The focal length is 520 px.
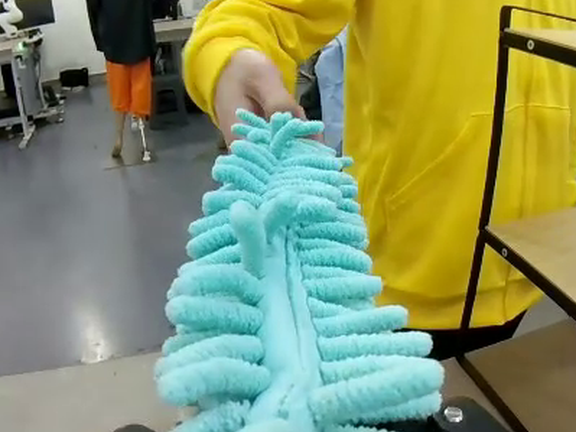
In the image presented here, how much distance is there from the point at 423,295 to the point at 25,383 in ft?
5.210

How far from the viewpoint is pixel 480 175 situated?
63.1 cm

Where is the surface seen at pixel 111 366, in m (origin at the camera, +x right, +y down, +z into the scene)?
(-0.643, 0.553, 1.783)

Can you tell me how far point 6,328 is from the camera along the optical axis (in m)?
1.949

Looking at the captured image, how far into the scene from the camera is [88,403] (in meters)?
1.615

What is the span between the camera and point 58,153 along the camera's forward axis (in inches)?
148.41

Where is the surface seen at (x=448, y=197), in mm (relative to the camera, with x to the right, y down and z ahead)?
(206, -24, 649)

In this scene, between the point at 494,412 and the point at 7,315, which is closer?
the point at 494,412

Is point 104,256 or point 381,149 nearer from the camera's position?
point 381,149

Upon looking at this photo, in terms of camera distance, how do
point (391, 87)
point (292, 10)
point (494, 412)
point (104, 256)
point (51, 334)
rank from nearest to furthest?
point (494, 412)
point (292, 10)
point (391, 87)
point (51, 334)
point (104, 256)

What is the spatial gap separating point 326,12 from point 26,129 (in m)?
4.329

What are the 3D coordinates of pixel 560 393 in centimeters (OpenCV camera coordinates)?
(28.5, 18.1, 46.9)

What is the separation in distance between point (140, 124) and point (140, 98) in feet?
0.792

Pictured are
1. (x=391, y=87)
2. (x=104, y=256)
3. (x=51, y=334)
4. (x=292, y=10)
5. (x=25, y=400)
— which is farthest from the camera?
(x=104, y=256)

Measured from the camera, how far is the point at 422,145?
0.632 meters

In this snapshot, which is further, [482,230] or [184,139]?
[184,139]

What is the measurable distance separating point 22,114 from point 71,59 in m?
1.655

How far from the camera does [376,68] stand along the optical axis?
61.0 centimetres

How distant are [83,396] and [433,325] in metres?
1.379

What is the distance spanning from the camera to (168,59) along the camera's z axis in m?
4.294

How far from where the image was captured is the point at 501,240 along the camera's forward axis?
43.7 centimetres

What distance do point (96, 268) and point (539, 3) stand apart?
2231mm

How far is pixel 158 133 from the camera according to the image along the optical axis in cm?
404.2
